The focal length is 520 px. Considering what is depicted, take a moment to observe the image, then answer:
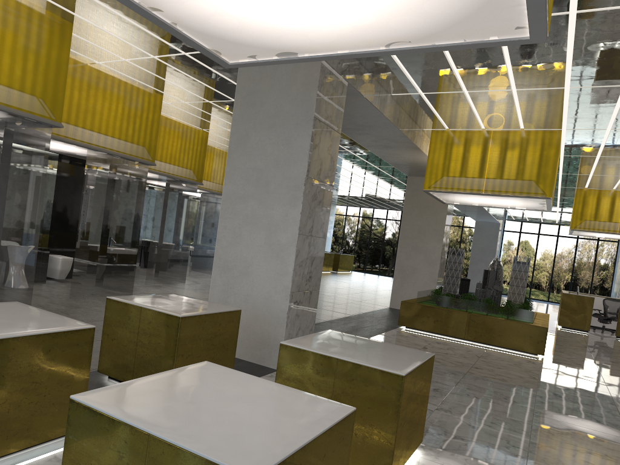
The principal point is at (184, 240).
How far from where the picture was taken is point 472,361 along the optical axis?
1189cm

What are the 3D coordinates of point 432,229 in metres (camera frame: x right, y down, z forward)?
(9.69, -0.44, 20.23)

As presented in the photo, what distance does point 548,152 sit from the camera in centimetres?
1331

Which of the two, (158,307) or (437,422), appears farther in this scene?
(437,422)

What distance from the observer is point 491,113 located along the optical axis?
41.0 feet

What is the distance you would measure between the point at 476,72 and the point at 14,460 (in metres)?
10.3

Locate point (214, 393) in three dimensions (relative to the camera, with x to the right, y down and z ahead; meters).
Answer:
(0.20, 1.05, 3.56)

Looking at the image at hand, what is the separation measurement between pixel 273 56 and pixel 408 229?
17.4m

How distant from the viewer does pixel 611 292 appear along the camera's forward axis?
36.5 m

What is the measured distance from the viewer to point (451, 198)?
16164mm

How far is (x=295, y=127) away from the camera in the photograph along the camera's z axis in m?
8.92

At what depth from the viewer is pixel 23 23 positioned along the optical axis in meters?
9.28

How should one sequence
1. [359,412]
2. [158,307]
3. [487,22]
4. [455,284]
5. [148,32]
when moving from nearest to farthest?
1. [487,22]
2. [359,412]
3. [158,307]
4. [148,32]
5. [455,284]

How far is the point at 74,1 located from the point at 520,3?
733cm

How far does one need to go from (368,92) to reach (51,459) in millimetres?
9452

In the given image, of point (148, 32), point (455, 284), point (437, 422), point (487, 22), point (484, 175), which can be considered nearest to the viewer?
point (487, 22)

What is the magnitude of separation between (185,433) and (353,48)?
392cm

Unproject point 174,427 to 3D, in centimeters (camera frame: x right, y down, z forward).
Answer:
(-6, 104, 287)

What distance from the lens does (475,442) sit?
6.60 meters

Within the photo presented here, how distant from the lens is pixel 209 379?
3870 mm

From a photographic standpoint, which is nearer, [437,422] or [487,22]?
[487,22]

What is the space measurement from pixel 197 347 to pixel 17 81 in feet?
19.4

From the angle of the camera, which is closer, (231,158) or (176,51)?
(231,158)
